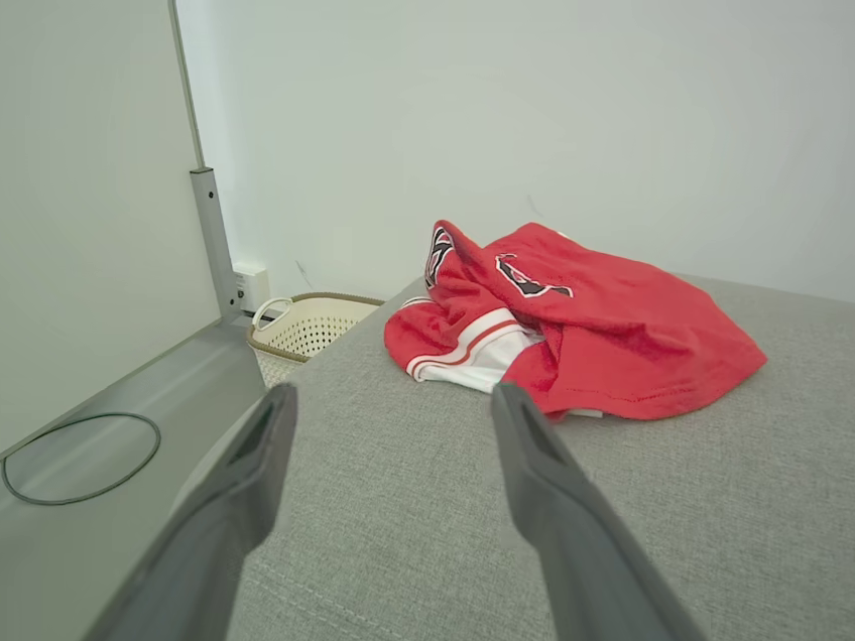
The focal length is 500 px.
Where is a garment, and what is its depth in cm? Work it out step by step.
Pixel: (581, 323)
Endpoints: (426, 287), (747, 378)
Size in the image = √((747 − 426)² + (378 − 287)²) = 334 px
Real size ≈ 21.1 cm
Depth = focal length × real size ÷ size in the image = 500 × 21.1 ÷ 334 = 31.6 cm
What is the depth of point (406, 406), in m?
0.32
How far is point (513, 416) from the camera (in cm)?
9.2
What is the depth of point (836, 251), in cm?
55.5
